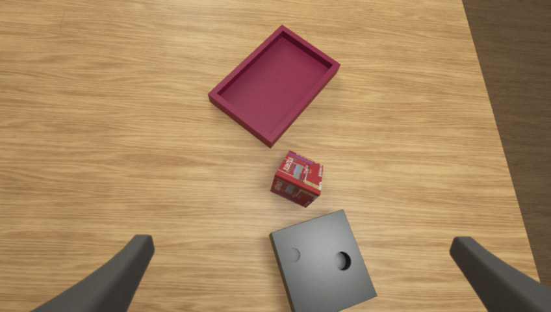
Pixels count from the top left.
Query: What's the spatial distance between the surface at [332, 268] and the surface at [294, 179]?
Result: 9.7 cm
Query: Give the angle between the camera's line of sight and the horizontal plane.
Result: 70°
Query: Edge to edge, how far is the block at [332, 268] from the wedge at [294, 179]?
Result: 1.7 cm
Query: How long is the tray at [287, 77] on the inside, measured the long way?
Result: 14.0 cm
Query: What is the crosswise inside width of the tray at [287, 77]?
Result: 8.9 cm
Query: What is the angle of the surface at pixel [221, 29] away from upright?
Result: 90°
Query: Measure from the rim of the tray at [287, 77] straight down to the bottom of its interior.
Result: 1.2 cm
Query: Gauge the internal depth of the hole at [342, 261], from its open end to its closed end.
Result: 1.7 cm
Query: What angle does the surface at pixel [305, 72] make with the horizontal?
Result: 0°
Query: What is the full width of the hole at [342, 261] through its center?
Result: 1.8 cm
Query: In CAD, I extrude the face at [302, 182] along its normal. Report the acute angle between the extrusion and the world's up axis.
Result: 51°
